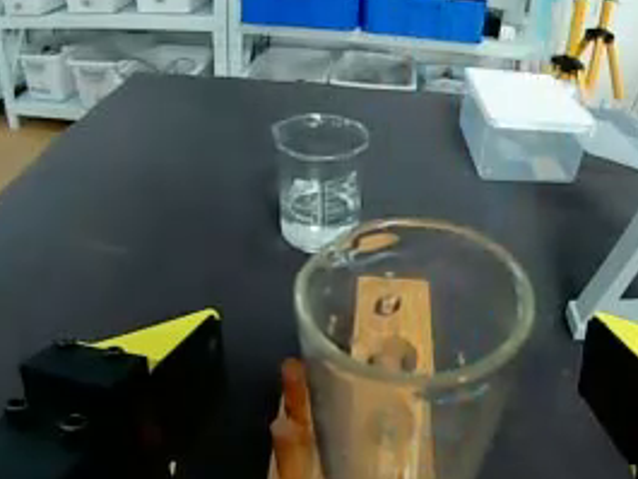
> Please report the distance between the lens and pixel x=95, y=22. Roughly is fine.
Roughly 176 centimetres
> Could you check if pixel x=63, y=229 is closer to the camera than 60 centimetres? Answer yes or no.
Yes
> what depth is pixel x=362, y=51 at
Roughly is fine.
Roughly 200 centimetres
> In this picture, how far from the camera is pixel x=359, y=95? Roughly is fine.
Roughly 60 centimetres
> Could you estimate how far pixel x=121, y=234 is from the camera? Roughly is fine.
Roughly 38 centimetres
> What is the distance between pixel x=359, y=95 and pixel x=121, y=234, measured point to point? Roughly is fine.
Roughly 35 centimetres
